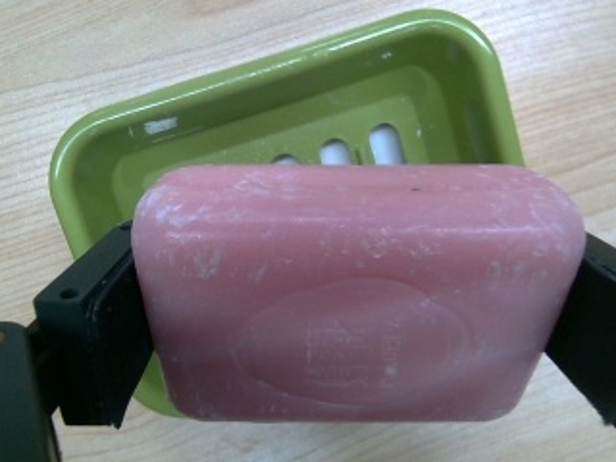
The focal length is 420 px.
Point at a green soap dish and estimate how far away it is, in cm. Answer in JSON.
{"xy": [405, 72], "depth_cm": 13.2}
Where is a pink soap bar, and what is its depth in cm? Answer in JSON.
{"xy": [357, 285], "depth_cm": 7.0}
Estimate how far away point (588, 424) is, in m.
0.16
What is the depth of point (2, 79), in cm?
14.6
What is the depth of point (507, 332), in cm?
7.5
